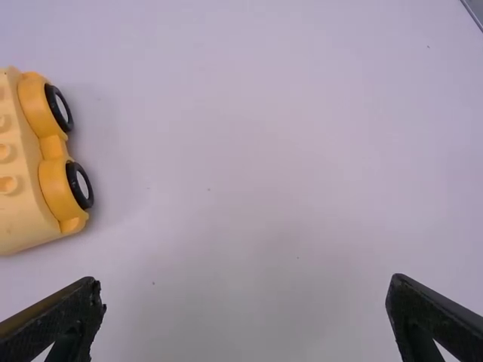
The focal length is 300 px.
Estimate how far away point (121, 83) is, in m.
0.19
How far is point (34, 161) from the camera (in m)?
0.14
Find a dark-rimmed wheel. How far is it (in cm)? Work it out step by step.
Pixel: (81, 188)
Edge pixels: (70, 161), (89, 207)
Size in pixels = sqrt((89 - 70)^2 + (207 - 161)^2) = 50 px
Physical size ≈ 2.5 cm
Distance from the camera = focal length * physical size / size in pixels = 300 * 2.5 / 50 = 15.0 cm
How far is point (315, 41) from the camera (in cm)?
22.4
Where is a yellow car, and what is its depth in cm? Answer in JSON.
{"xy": [46, 188], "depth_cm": 13.6}
